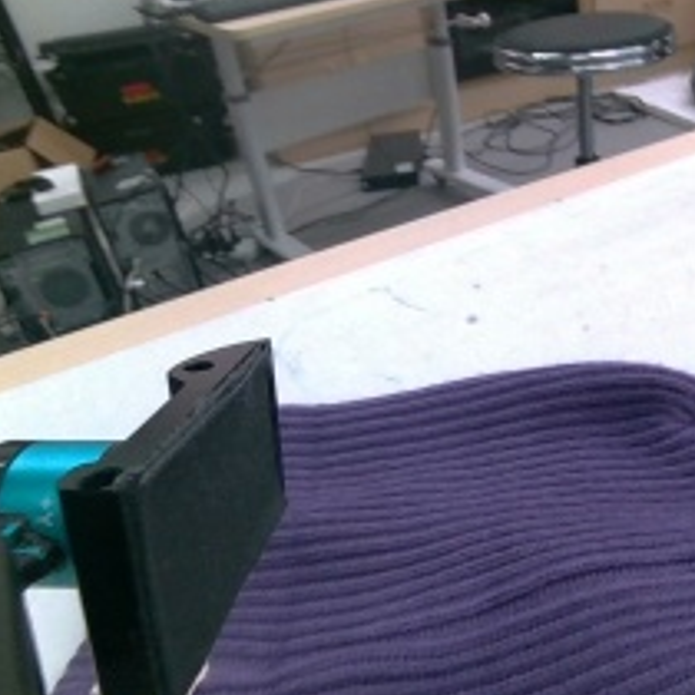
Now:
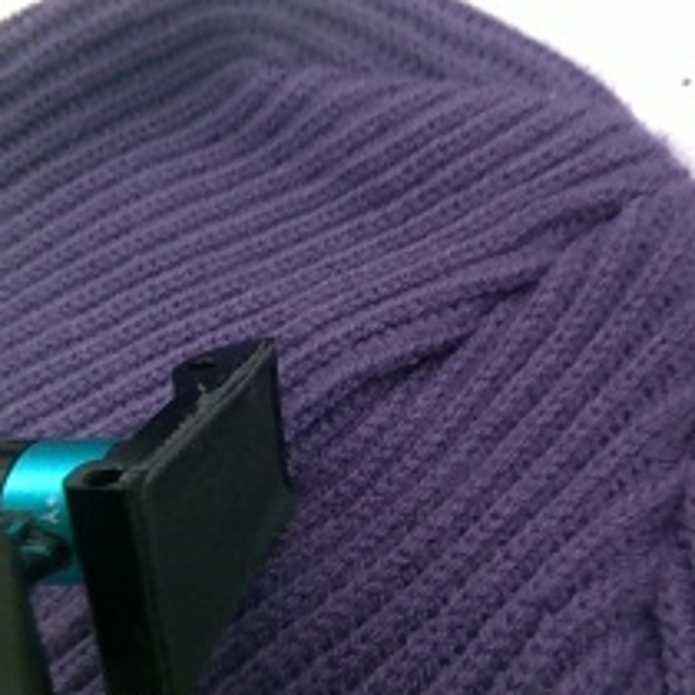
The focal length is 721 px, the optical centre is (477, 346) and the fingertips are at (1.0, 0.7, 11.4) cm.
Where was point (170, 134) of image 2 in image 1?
[611, 437]
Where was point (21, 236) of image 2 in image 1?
[512, 460]
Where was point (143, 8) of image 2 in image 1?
[624, 380]
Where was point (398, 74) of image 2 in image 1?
out of view
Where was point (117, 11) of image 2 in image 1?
[610, 378]
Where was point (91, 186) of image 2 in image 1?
[560, 448]
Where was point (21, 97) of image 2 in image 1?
[546, 399]
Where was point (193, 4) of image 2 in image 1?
[648, 386]
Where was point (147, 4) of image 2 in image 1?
[626, 380]
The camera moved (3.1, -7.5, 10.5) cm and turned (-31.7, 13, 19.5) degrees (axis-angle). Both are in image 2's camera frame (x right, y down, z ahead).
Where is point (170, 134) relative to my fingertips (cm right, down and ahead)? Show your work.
Match in image 1: (611, 437)
Lens distortion: small
Corrected for the turn = (611, 437) rotated by (31.7, -13, -19.5) degrees = (401, -1)
Parallax in x = 401 − 170 = 231 px
Pixels from centre = 401 − 477 = -76 px
Depth = (focal length × move right − pixels from centre × move ahead) / parallax = (721 × 3.1 − (-76) × 10.5) / 231 = (2235.1 − (-798)) / 231 = 3033.1 / 231 = 13.1 cm
Right of the camera = (x − centre x) × depth / focal length = (170 − 477) × 13.1 / 721 = -5.6 cm
Down from the camera = (y − centre y) × depth / focal length = (134 − 346) × 13.1 / 721 = -3.9 cm
Offset = (right, down, depth) − fingertips = (-5.6, -3.9, 13.1) − (1.0, 0.7, 11.4) = (-6.6, -4.6, 1.7) cm
Is that point where the fingertips would close? no
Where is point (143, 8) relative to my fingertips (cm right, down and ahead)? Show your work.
Match in image 1: (624, 380)
Lens distortion: small
Corrected for the turn = (624, 380) rotated by (31.7, -13, -19.5) degrees = (395, -75)
Parallax in x = 395 − 143 = 252 px
Pixels from centre = 395 − 477 = -82 px
Depth = (focal length × move right − pixels from centre × move ahead) / parallax = (721 × 3.1 − (-82) × 10.5) / 252 = (2235.1 − (-861)) / 252 = 3096.1 / 252 = 12.3 cm
Right of the camera = (x − centre x) × depth / focal length = (143 − 477) × 12.3 / 721 = -5.7 cm
Down from the camera = (y − centre y) × depth / focal length = (8 − 346) × 12.3 / 721 = -5.8 cm
Offset = (right, down, depth) − fingertips = (-5.7, -5.8, 12.3) − (1.0, 0.7, 11.4) = (-6.7, -6.5, 0.9) cm
Is that point where the fingertips would close? no
